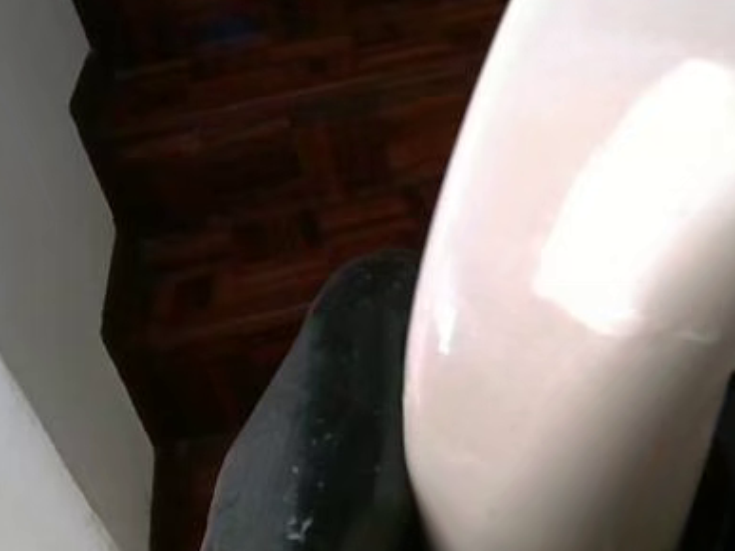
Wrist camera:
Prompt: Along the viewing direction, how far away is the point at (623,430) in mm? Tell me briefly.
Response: Estimated at 80 millimeters.

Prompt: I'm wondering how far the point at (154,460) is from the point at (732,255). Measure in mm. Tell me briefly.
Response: roughly 874 millimeters

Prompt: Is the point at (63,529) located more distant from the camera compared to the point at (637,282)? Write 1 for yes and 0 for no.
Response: 1

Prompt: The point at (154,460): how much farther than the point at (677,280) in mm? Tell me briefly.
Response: My estimate is 802 millimeters.

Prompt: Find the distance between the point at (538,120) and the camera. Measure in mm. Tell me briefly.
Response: I'd say 84 millimeters.

